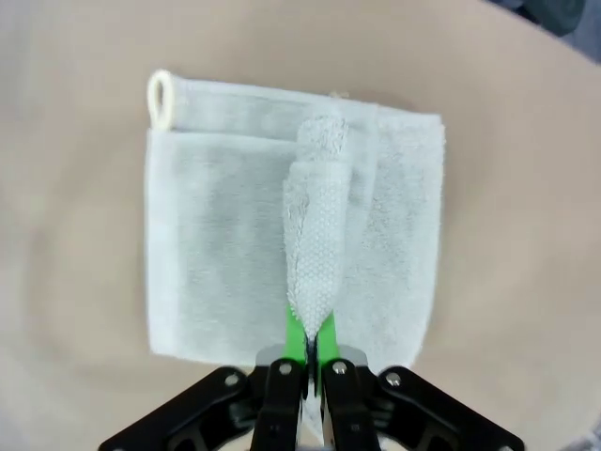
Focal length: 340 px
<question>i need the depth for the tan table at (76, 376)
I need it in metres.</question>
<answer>Roughly 0.230 metres.</answer>
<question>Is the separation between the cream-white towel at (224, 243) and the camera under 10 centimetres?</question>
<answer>No.</answer>
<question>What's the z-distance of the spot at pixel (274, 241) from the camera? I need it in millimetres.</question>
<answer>Roughly 221 millimetres.</answer>
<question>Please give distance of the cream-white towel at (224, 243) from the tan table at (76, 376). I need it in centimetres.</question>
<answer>Roughly 18.8 centimetres.</answer>
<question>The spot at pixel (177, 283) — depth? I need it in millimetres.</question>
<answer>Roughly 219 millimetres.</answer>
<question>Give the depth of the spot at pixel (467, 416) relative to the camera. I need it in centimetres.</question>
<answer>Roughly 7.5 centimetres.</answer>
